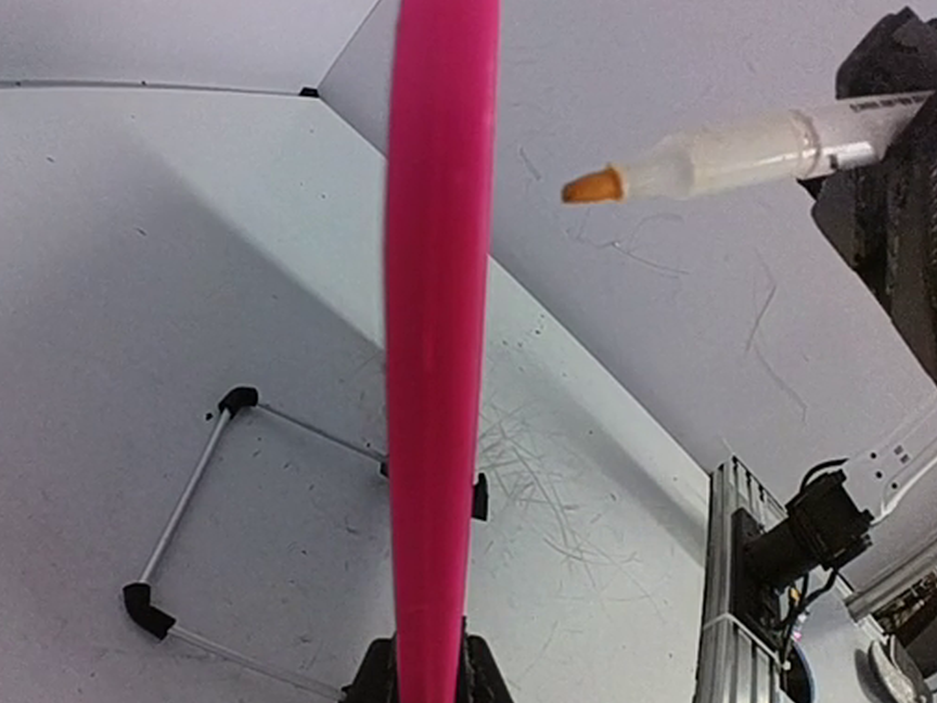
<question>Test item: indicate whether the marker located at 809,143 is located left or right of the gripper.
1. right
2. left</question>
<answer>1</answer>
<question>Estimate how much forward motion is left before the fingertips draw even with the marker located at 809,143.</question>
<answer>0.9 centimetres</answer>
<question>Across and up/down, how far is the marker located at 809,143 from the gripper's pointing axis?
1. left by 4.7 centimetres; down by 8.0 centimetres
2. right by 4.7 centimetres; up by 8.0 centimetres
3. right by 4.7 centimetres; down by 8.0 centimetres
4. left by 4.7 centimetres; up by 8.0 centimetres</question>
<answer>2</answer>
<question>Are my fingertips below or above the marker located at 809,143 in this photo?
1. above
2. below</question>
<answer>2</answer>
